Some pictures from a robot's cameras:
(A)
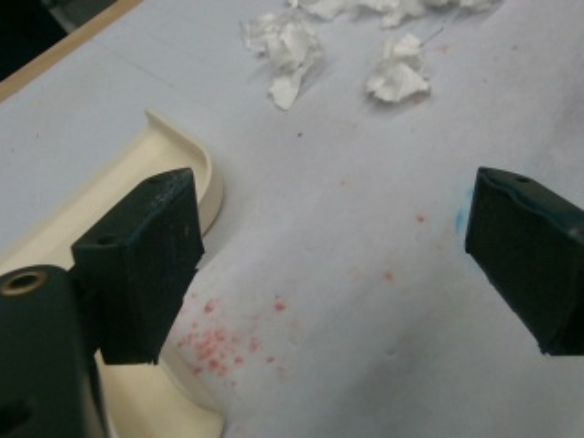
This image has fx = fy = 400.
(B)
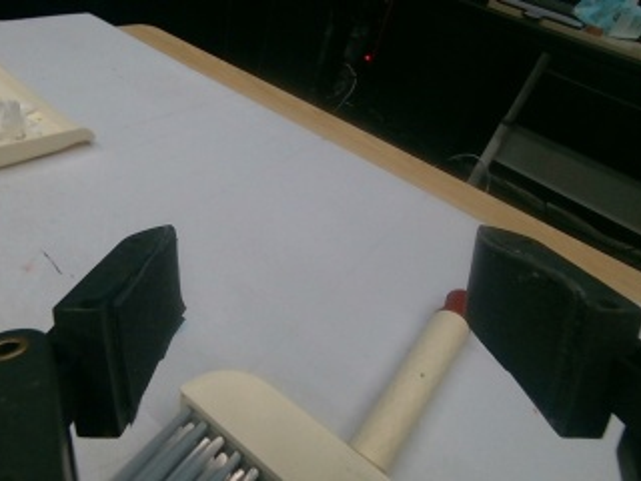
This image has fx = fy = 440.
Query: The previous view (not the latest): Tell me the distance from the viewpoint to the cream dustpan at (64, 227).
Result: 232 mm
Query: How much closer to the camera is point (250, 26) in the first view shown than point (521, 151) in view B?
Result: 1249 mm
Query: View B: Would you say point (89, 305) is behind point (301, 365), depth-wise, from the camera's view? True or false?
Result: False
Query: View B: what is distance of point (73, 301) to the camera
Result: 64 mm
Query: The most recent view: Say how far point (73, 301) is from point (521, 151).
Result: 1679 mm
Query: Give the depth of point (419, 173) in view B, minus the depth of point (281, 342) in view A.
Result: 326 mm
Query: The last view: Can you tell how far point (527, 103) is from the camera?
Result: 1468 mm
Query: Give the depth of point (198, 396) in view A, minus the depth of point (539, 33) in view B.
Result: -794 mm
